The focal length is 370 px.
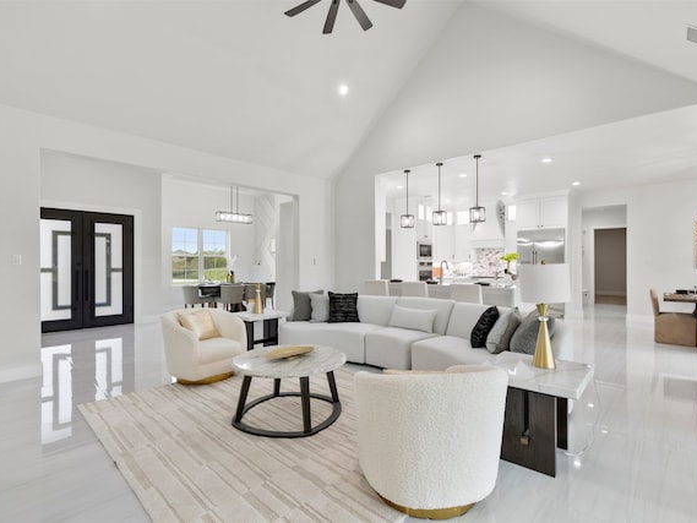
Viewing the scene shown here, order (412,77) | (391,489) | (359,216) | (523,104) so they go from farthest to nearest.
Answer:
1. (359,216)
2. (412,77)
3. (523,104)
4. (391,489)

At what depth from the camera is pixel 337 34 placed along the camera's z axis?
509cm

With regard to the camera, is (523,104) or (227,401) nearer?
(227,401)

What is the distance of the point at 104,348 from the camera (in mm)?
5596

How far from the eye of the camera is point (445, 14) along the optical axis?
18.2ft

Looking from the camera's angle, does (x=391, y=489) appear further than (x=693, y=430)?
No

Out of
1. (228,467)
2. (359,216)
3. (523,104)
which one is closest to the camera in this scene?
(228,467)

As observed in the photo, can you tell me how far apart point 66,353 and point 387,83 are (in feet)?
21.1

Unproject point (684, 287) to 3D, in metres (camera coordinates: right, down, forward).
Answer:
(6.81, 0.52, 7.28)

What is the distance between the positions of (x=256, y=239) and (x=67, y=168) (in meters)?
5.06

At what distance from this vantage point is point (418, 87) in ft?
20.5

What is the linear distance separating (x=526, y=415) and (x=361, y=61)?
535cm

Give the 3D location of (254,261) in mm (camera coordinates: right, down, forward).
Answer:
(-2849, 4, 11268)

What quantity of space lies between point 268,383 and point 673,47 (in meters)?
5.10

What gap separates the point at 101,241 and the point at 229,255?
3.75m

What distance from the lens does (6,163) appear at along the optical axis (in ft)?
13.9

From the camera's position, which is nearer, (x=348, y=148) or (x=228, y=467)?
(x=228, y=467)

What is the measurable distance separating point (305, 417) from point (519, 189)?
24.8ft

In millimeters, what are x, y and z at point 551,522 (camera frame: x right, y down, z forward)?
(989, 1268, 1761)

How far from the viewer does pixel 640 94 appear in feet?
13.6

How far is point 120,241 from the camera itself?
25.0 feet

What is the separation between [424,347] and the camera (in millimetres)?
3765

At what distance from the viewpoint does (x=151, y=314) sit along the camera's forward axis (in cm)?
808
